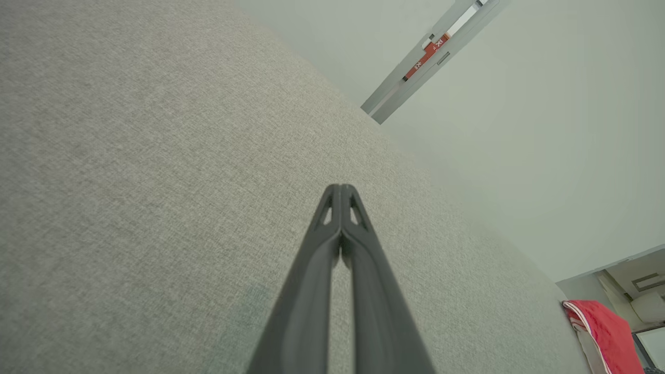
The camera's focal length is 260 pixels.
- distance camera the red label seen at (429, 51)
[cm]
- 59.6 centimetres.
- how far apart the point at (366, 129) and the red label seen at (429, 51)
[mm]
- 374 millimetres.
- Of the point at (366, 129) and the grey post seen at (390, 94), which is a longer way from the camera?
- The grey post seen at (390, 94).
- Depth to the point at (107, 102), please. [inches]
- 6.3 inches.
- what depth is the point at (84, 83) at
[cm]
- 15.7 centimetres.
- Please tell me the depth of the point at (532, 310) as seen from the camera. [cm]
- 35.6 centimetres.
